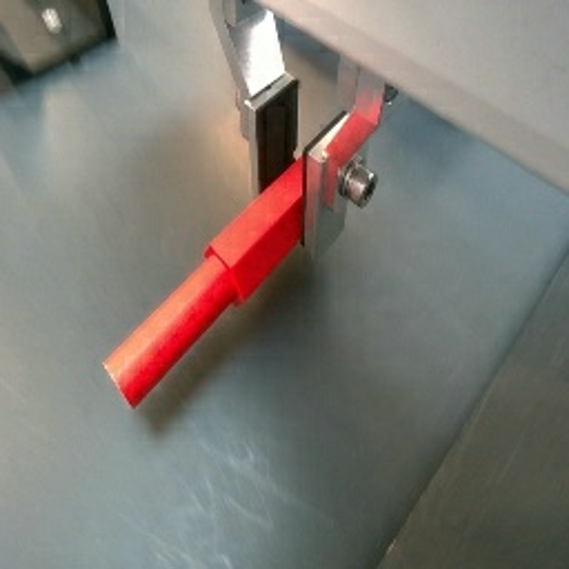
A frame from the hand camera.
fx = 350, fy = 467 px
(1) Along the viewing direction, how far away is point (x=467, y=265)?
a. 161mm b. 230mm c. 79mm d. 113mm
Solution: a
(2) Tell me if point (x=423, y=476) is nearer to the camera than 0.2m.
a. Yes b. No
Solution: a
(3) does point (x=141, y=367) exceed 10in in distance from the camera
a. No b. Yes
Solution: a
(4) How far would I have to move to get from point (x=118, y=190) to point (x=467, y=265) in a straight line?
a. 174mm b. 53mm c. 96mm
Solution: a
